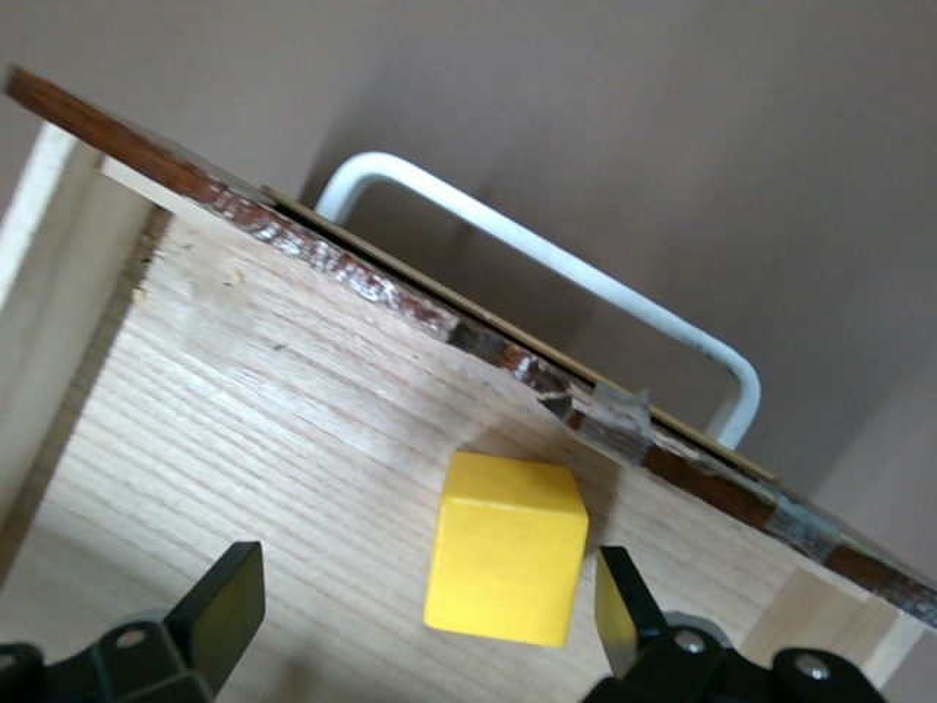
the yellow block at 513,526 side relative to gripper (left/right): Right.
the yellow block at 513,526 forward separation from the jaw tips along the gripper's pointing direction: 2.3cm.
